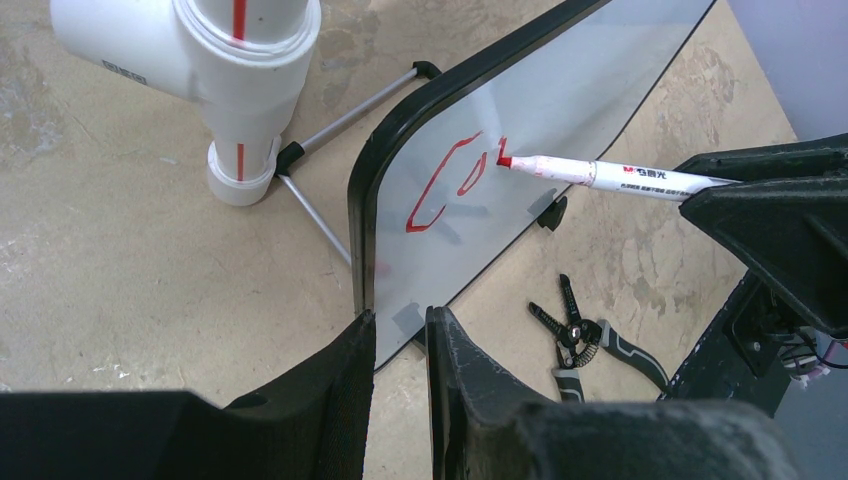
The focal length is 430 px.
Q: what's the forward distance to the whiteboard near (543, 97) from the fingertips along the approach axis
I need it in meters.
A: The remaining forward travel before the fingers are even with the whiteboard near (543, 97) is 0.044m.
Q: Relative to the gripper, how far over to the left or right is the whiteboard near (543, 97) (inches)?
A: The left/right gap between the gripper fingers and the whiteboard near (543, 97) measures 1.7in right.
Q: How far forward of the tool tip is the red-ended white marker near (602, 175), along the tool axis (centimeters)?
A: Depth-wise, along the approach, the red-ended white marker near (602, 175) lies in front of the fingers by 3.5cm.
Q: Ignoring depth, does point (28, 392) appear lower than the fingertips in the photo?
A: Yes.
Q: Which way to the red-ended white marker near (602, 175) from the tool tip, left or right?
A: Compared with the jaws, the red-ended white marker near (602, 175) is off to the right.
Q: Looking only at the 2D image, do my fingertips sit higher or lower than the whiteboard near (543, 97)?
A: The fingertips are lower in the 2D image.
